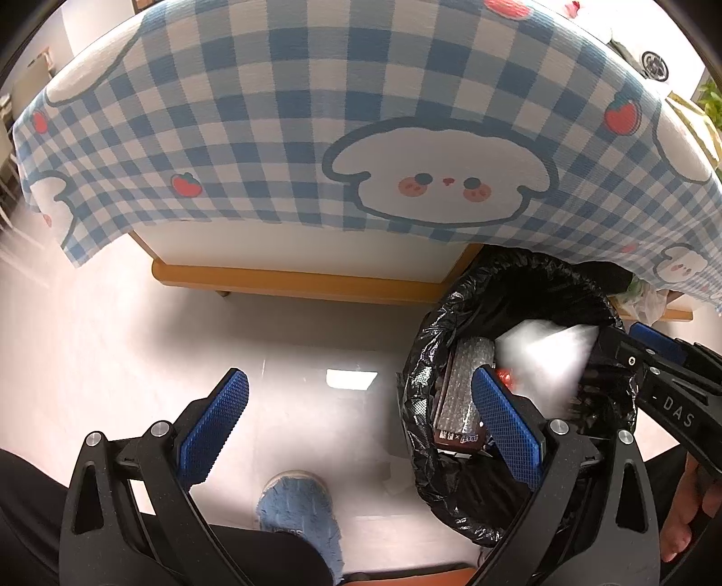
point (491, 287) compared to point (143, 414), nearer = point (491, 287)
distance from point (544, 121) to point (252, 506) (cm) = 57.7
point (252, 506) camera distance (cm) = 34.9
